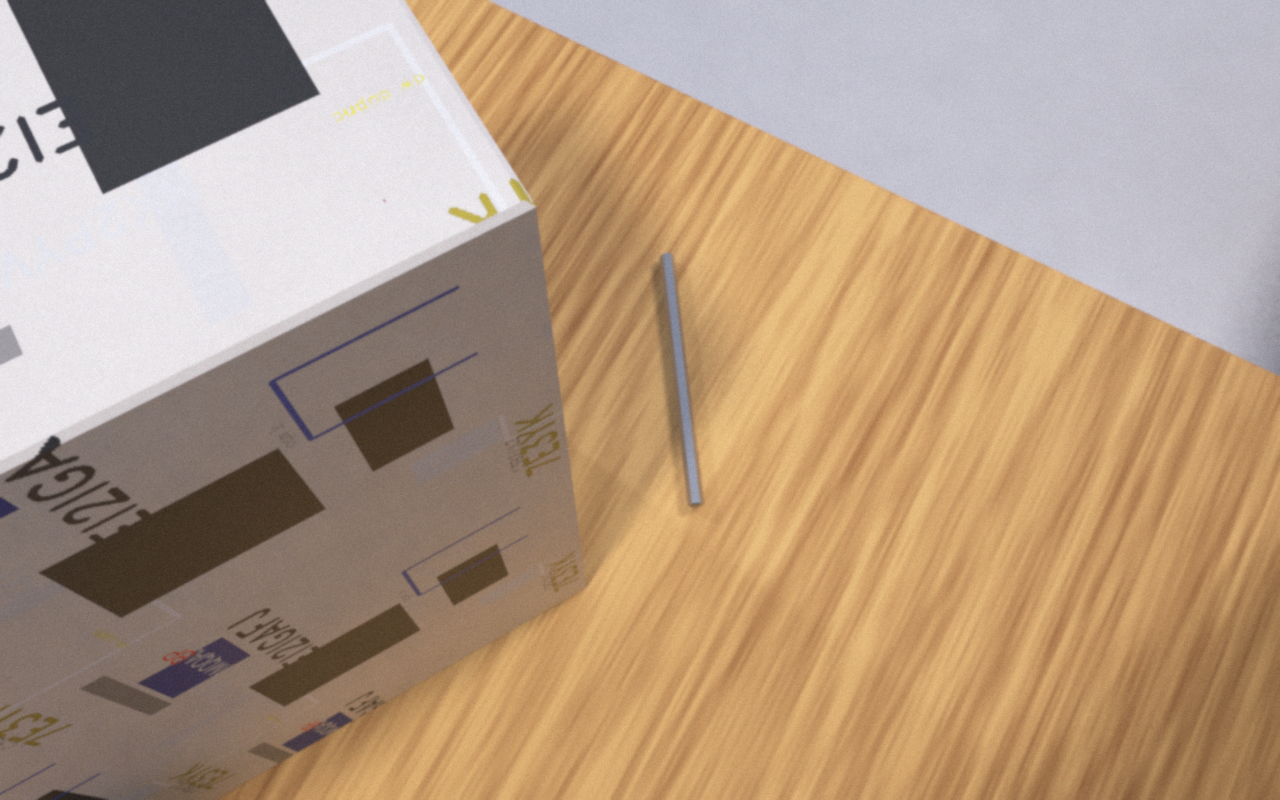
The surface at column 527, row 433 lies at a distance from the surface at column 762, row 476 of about 12.0 centimeters.
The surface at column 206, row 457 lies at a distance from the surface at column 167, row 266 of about 2.2 centimeters.
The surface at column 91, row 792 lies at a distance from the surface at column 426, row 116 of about 14.3 centimeters.
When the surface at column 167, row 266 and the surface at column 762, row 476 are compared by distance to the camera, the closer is the surface at column 167, row 266.
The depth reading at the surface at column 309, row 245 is 12.0 centimeters.
